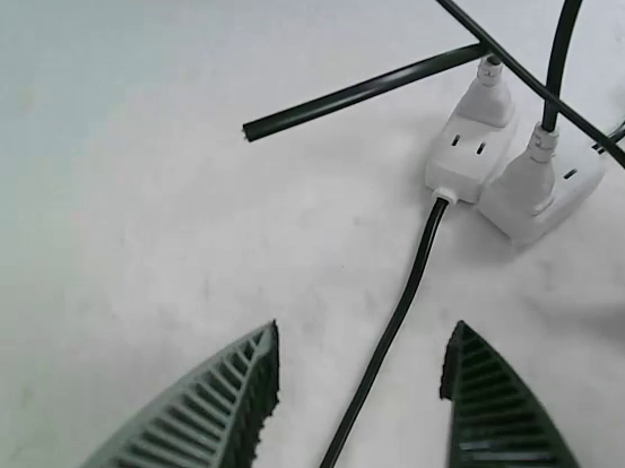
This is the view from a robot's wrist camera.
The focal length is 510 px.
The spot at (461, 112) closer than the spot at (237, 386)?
nope
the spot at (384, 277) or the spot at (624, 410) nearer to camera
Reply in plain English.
In the depth comparison of the spot at (384, 277) and the spot at (624, 410), the closer one is the spot at (624, 410).
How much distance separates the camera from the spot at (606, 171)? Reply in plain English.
The scene depth at the spot at (606, 171) is 0.25 meters.
